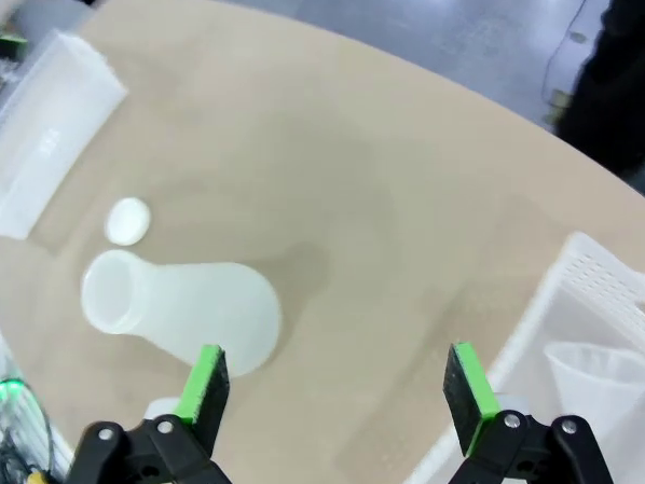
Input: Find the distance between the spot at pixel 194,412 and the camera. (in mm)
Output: 101 millimetres or so.
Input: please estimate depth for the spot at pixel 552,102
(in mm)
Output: Its depth is about 1245 millimetres.
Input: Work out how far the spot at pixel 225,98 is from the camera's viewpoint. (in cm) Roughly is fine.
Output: Roughly 43 centimetres from the viewpoint.
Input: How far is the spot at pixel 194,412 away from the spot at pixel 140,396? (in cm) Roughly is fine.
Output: The distance is about 32 centimetres.
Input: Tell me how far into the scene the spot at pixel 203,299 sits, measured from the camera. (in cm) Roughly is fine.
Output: It's about 26 centimetres away.
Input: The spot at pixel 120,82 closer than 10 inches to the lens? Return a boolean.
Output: False
